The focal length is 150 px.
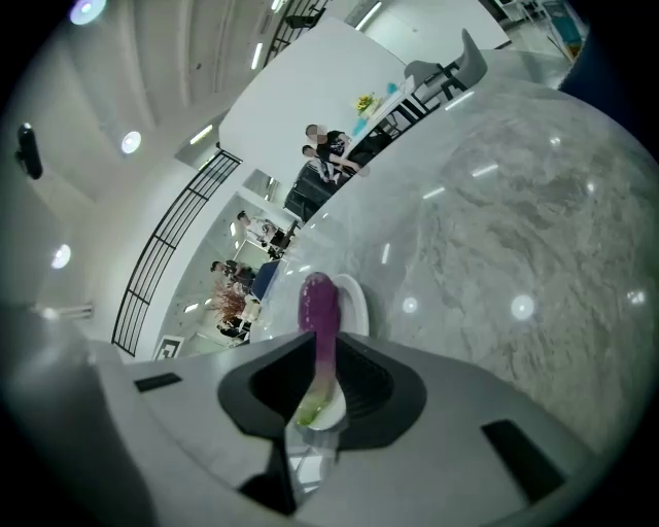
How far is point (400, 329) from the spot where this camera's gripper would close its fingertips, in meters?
0.070

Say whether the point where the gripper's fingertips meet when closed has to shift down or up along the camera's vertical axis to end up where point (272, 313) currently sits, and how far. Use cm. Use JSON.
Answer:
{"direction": "down", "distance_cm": 14.1}

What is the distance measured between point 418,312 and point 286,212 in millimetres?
4485

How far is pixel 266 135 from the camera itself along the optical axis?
286.1 centimetres

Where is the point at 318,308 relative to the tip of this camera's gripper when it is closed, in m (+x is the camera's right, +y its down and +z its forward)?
(-0.004, 0.005, 0.074)

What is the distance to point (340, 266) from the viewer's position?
0.889ft

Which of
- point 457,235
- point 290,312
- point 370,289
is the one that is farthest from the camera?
point 290,312

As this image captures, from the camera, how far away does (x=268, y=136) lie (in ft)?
9.451

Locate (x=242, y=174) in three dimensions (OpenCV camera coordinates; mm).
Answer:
(-2409, -2421, 3765)

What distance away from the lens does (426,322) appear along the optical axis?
0.334 feet

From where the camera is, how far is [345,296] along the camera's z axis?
0.687 feet

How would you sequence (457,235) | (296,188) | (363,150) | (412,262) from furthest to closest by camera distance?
(296,188)
(363,150)
(412,262)
(457,235)

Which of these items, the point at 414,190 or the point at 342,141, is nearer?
the point at 414,190

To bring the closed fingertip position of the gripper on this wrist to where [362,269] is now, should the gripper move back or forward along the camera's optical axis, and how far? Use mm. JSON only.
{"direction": "forward", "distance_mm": 103}

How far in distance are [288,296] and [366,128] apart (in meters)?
1.193

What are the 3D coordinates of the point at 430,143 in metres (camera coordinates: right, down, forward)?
(0.173, -0.195, 0.195)

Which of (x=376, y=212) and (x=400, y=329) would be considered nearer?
(x=400, y=329)

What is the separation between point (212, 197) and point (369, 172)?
4.540 meters

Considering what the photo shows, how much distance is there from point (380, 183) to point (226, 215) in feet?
15.980

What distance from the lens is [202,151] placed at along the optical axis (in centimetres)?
390.1

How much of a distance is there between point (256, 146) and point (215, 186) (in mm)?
1625

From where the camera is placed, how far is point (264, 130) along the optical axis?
2.738 meters

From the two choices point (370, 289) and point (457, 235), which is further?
point (370, 289)

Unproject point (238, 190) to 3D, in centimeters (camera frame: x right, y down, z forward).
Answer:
(-243.0, -188.0, 370.2)

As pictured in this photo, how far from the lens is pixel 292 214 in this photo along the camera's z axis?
439.4cm

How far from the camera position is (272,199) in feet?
24.002

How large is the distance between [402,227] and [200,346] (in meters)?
7.772
